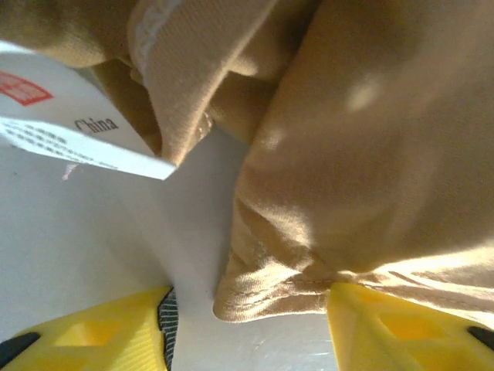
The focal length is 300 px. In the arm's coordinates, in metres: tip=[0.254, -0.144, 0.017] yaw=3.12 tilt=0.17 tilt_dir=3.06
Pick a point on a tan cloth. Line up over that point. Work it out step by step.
Tan cloth: at (366, 182)
Spot straight below the gripper: (252, 298)
Error right in the image: about 0.027 m
Error up in the image: about 0.041 m
Image right, in the arm's axes = (cos(yaw), sin(yaw)) = (cos(3.12), sin(3.12)) = (-1.000, 0.022)
Image up, in the arm's axes = (-sin(yaw), cos(yaw)) = (-0.022, -1.000)
Move = error right * image right + error up * image up = 0.027 * (-1.000, 0.022) + 0.041 * (-0.022, -1.000) = (-0.028, -0.040) m
New position = tip + move = (0.254, -0.144) + (-0.028, -0.040) = (0.226, -0.184) m
Length of the move = sqrt((-0.028)^2 + (-0.040)^2) = 0.049 m
Lined up to begin with (within 0.02 m)? 0.049 >= 0.02, so no
